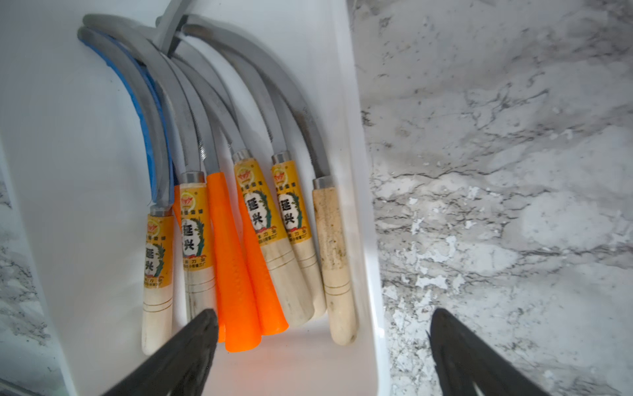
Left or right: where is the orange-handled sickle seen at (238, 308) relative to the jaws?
left
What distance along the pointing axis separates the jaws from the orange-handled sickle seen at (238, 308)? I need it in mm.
66
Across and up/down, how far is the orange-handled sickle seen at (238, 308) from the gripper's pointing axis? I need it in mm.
left by 69, down by 76
